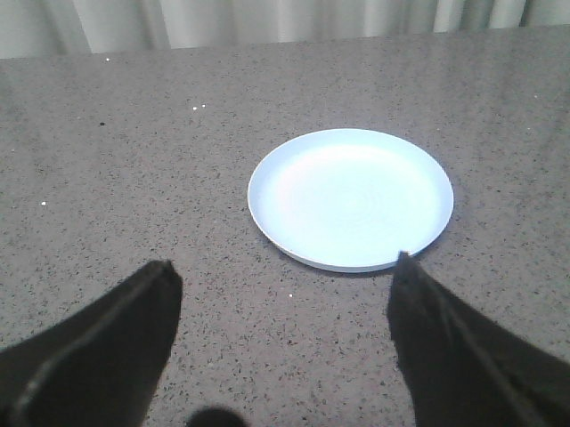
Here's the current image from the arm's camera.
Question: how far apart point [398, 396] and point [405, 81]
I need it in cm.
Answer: About 40.8 centimetres.

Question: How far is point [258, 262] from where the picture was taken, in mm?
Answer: About 369 millimetres.

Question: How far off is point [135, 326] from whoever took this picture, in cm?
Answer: About 9.0 centimetres.

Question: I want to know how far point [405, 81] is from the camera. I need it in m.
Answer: About 0.570 metres.

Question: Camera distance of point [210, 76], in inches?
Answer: About 24.4 inches.

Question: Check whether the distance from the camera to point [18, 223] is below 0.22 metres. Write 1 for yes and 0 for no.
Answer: 0

